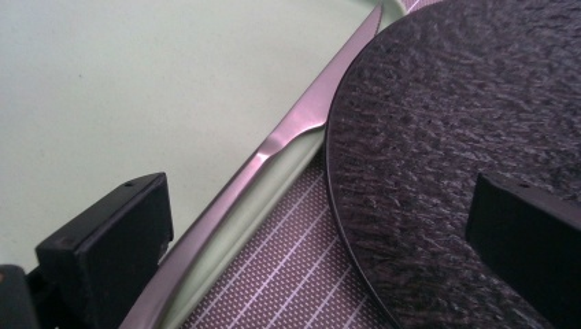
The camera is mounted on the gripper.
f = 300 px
(1) What's the z-distance of point (x=443, y=108) from the camera? I need it in centimeters. A rough figure will do.
Solution: 15 cm
(2) What's the length of the vector from point (x=443, y=108) to point (x=233, y=294)? I need it in centimeters. A rough figure will do.
Solution: 14 cm
(3) quick q: point (x=14, y=99) farther from cam than point (x=308, y=273)?
Solution: Yes
(4) How much further away from here is point (x=55, y=183) than point (x=463, y=176)? I need it in centimeters. A rough figure will do.
Solution: 2 cm
(5) Which is nearer in depth, point (x=233, y=294) or point (x=119, y=276)?
Solution: Point (x=119, y=276)
(6) What's the spatial distance between point (x=14, y=99) and point (x=119, y=276)? I need it in centimeters. A rough figure will do.
Solution: 20 cm
(7) Quick check: how far is point (x=463, y=176) from point (x=55, y=183)? I need it in centimeters. A rough figure will do.
Solution: 21 cm
